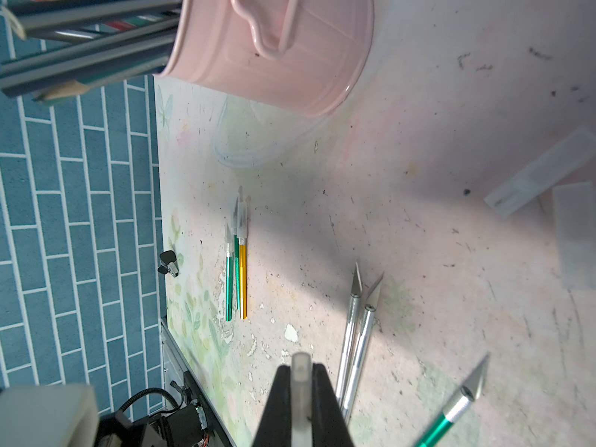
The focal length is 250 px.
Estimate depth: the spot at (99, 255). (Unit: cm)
~57.0 cm

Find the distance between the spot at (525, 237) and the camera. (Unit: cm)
~12.0 cm

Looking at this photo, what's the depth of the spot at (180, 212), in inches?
~19.4 in

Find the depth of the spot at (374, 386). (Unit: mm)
~189 mm

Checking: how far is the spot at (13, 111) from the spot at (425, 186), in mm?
~670 mm

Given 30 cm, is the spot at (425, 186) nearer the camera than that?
yes

